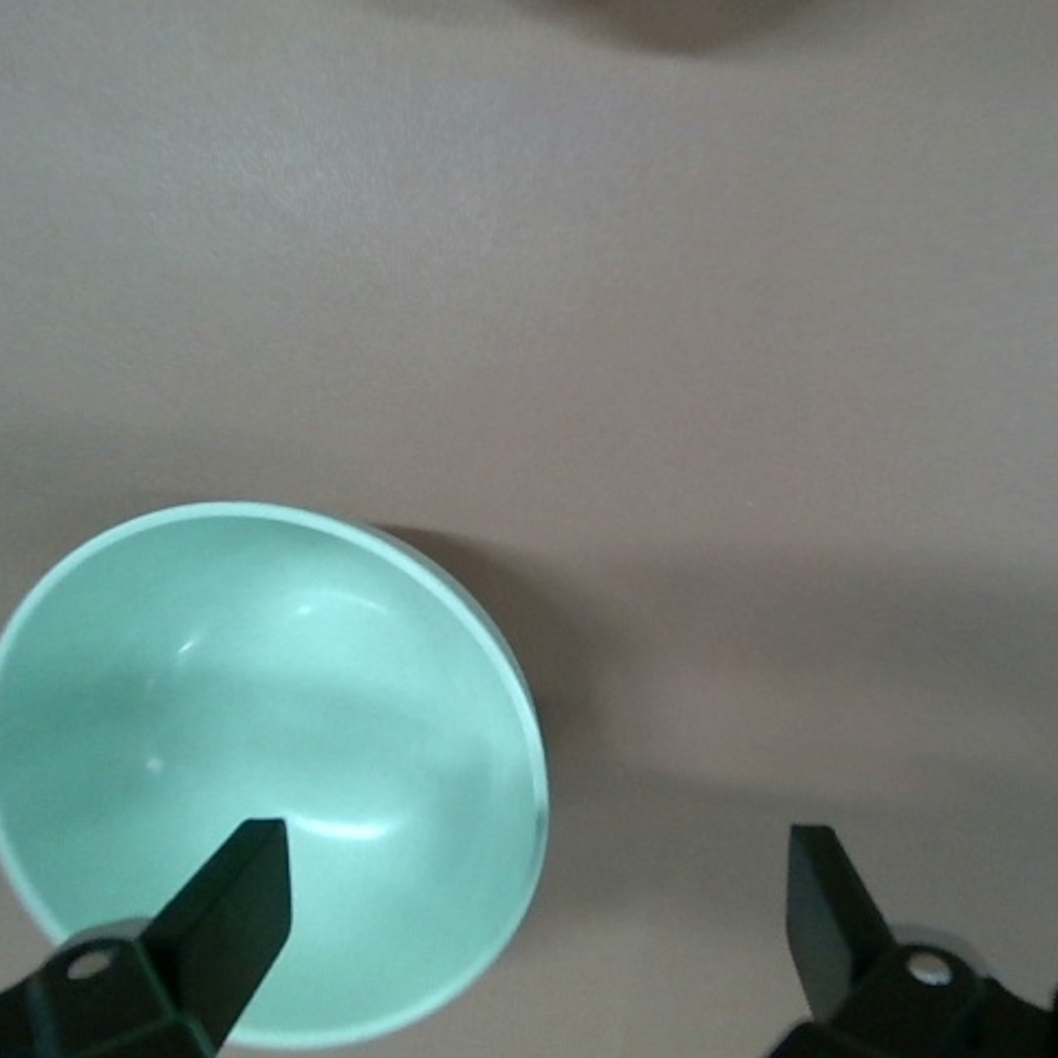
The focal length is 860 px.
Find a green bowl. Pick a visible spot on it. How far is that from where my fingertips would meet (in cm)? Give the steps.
Where the fingertips would meet: at (546, 843), depth ≈ 16.4 cm
Green bowl: at (217, 666), depth ≈ 23.7 cm
Ahead = object depth - fingertip depth = 23.7 - 16.4 = 7.3 cm
Right of the fingertips ≈ -9.7 cm
Down from the fingertips ≈ -2.2 cm
Total distance = √(ahead² + right² + down²) = √(7.3² + (-9.7)² + (-2.2)²) = 12.3 cm
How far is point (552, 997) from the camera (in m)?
0.259
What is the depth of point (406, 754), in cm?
24.2
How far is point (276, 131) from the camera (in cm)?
21.9
